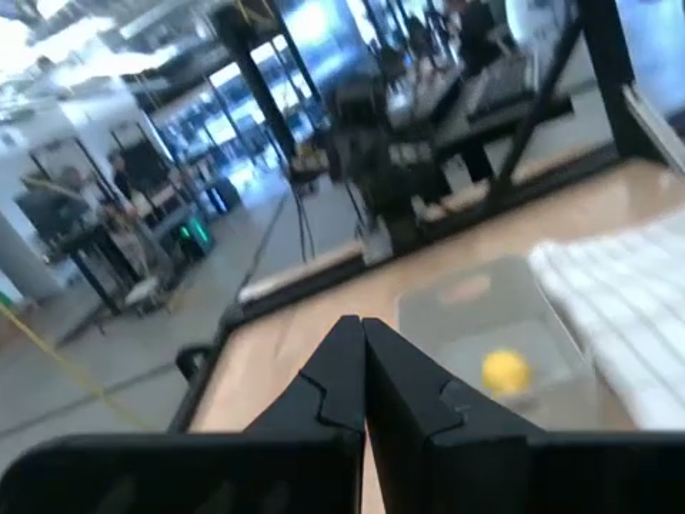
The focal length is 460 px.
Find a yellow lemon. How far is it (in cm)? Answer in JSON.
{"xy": [505, 369], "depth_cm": 39.0}
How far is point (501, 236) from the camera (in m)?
0.672
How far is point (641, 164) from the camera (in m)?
0.656
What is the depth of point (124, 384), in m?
3.035
